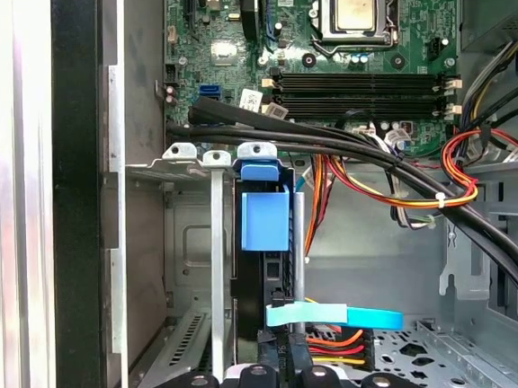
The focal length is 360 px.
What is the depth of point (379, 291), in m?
0.317
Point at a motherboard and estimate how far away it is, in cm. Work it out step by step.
Location: (325, 51)
Edge pixels: (165, 71), (455, 71)
Size in the image = 455 − 165 = 290 px
True size ≈ 24.2 cm
Depth = focal length × true size / size in the image = 360 × 24.2 / 290 = 30.0 cm
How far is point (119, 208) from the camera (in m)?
0.148
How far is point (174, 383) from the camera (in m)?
0.101
